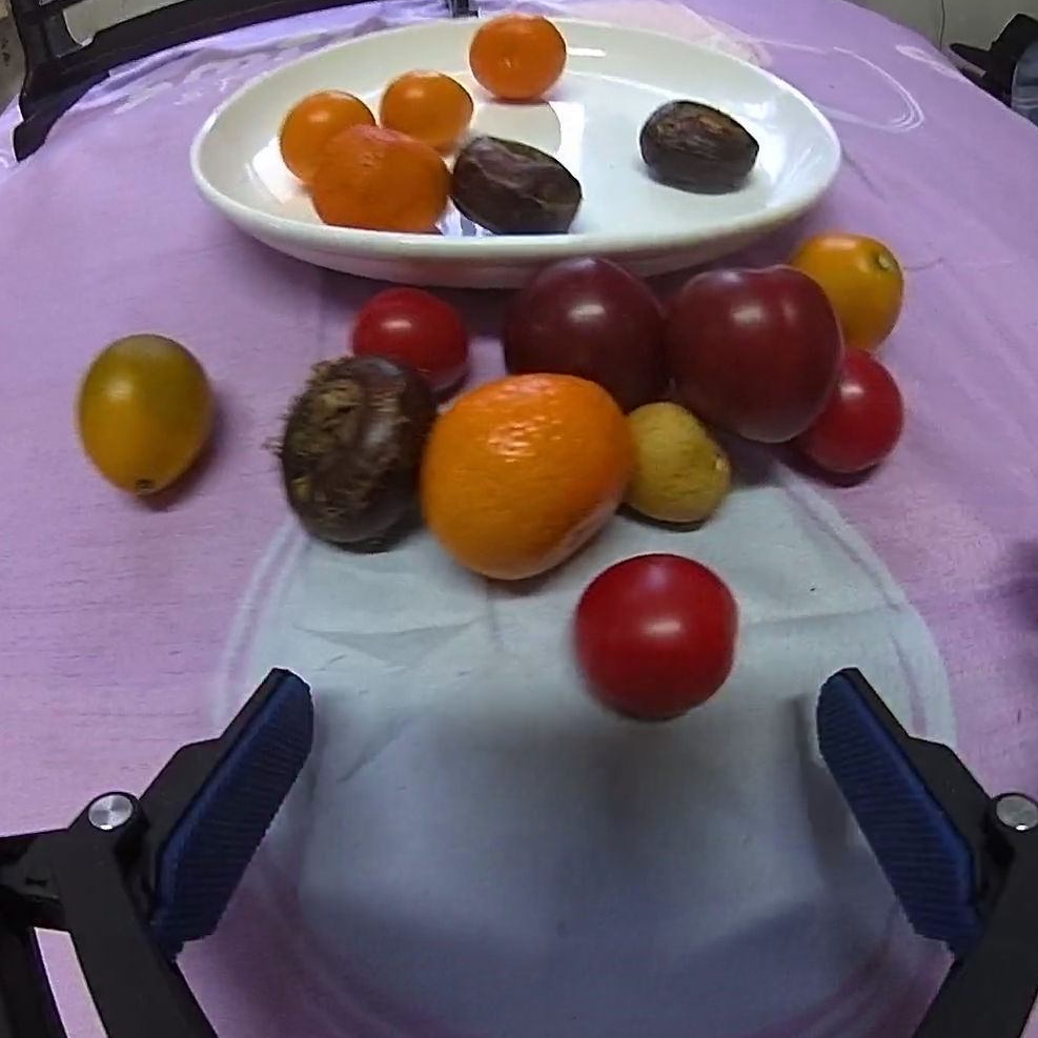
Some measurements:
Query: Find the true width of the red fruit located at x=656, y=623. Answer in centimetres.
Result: 2.9
